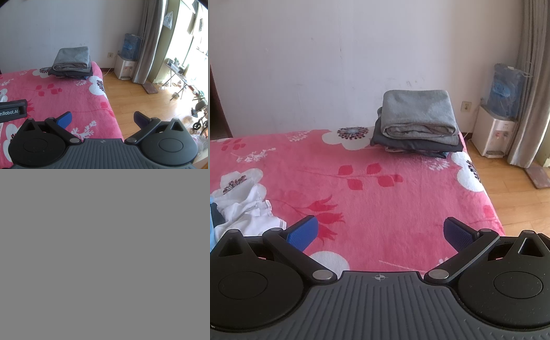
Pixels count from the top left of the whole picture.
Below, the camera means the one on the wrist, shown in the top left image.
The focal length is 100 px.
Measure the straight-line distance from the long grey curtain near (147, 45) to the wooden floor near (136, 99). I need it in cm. 74
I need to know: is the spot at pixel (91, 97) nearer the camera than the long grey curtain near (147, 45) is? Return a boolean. True
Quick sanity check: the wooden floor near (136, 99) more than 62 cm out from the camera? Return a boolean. True
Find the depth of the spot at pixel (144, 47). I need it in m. 1.17
